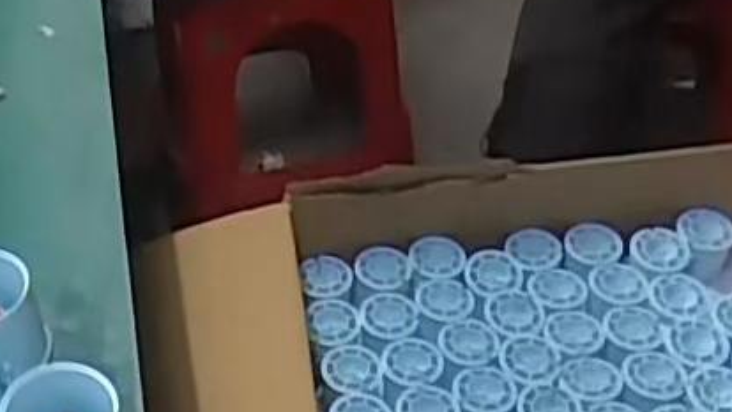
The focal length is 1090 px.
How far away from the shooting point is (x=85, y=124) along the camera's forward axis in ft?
2.26

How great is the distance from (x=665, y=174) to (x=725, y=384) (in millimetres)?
229

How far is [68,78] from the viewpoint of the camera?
736 millimetres

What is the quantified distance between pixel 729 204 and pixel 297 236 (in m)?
0.47

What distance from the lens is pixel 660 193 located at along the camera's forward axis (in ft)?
3.82

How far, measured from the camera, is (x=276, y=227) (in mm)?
1052

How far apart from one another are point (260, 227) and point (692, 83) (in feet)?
3.97

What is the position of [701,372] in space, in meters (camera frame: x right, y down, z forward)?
(0.306, 0.153, 1.031)

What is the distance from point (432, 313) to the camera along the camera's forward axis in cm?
108.0

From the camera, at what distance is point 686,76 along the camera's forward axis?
2006 millimetres

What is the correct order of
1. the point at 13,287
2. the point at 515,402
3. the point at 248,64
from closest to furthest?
the point at 13,287 < the point at 515,402 < the point at 248,64

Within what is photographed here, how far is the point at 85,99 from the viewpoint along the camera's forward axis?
2.323 ft

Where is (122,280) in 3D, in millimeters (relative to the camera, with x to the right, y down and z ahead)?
(-136, 42, 599)

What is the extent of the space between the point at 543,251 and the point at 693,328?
0.17m

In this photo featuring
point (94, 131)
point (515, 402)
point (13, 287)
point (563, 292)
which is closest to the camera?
point (13, 287)

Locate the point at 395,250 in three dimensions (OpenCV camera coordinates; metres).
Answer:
(0.030, 0.046, 1.143)

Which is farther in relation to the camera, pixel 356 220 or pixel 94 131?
pixel 356 220

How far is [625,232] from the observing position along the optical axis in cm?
116.9

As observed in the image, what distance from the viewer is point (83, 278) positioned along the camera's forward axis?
1.916 ft

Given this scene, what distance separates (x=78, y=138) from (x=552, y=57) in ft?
1.94

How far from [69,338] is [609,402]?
0.59 metres

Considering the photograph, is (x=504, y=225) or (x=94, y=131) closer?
(x=94, y=131)

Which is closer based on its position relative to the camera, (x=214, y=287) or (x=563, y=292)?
(x=214, y=287)
